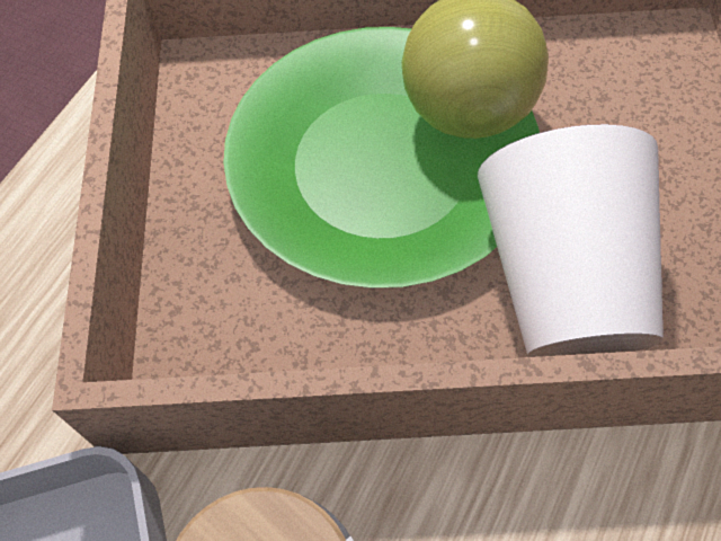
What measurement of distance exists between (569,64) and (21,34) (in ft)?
4.580

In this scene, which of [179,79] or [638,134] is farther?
[179,79]

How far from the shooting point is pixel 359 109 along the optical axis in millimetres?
526

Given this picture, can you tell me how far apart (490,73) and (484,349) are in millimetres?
149

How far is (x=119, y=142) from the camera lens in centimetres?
45.3

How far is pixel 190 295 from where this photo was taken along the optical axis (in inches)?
18.62

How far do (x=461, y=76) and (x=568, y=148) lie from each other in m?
0.084

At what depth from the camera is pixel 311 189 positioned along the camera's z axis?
49.9 centimetres

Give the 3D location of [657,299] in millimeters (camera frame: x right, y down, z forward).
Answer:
(139, 13, 385)

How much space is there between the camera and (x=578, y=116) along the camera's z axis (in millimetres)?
523

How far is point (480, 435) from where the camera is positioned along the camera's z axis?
17.02 inches

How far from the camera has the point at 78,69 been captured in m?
1.583

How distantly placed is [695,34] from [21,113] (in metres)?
1.314

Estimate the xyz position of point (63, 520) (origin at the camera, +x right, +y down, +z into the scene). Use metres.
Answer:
(-0.150, 0.126, 0.416)

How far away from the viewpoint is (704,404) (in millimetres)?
405

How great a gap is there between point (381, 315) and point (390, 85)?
0.161m

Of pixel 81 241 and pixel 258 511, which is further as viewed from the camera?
pixel 81 241

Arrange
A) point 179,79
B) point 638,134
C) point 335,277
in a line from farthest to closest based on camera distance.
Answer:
point 179,79 > point 335,277 > point 638,134

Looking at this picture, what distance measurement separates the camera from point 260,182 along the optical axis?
492 millimetres

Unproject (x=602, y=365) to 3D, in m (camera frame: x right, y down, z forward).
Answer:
(0.108, 0.043, 0.369)

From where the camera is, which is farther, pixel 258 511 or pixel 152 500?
pixel 152 500

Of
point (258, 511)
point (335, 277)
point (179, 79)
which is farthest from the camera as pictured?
point (179, 79)

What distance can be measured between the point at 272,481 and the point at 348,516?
0.143 ft
